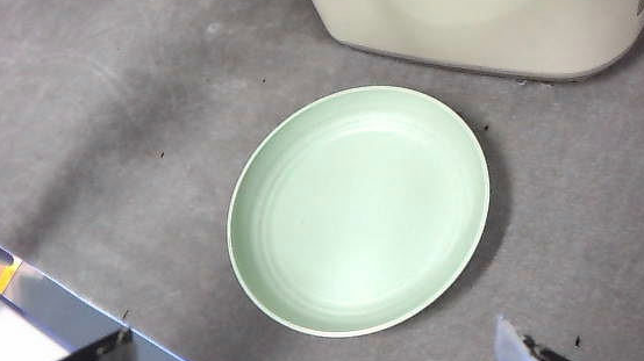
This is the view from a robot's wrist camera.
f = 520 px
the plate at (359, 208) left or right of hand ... right
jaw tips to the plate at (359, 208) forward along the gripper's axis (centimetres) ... 26
